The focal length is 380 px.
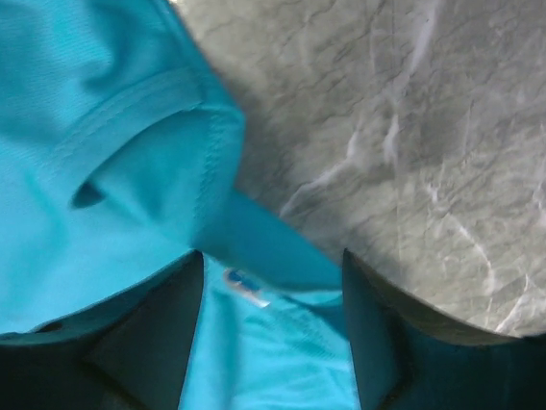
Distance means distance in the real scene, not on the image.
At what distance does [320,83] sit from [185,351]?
0.105m

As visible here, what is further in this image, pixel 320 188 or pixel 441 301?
pixel 441 301

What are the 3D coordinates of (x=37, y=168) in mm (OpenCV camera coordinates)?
(-74, -11, 120)

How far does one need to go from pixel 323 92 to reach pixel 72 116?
87 millimetres

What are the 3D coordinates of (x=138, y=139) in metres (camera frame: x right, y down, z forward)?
(-0.044, -0.021, 0.125)

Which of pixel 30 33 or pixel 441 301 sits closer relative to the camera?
pixel 30 33

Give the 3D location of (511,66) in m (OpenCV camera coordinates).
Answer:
(0.088, -0.051, 0.135)

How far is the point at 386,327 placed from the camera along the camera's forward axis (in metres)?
0.076

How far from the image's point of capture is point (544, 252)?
0.184 m

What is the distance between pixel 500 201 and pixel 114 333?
0.167m

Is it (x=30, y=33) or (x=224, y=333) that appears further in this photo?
(x=224, y=333)

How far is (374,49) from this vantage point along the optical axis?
0.444 feet

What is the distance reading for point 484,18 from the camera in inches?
5.01

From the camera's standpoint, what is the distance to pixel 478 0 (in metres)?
0.124

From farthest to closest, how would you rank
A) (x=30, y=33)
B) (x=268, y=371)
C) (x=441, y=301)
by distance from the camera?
(x=268, y=371)
(x=441, y=301)
(x=30, y=33)

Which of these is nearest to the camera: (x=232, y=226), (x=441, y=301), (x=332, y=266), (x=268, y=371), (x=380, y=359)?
(x=380, y=359)

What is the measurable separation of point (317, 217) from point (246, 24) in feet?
0.287

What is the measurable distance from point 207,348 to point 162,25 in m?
0.171

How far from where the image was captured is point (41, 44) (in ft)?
0.387

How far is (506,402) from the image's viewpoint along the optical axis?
4.0 cm

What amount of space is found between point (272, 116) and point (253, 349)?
142mm

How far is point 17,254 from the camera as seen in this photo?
0.185 m

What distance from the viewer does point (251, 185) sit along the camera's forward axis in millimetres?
170
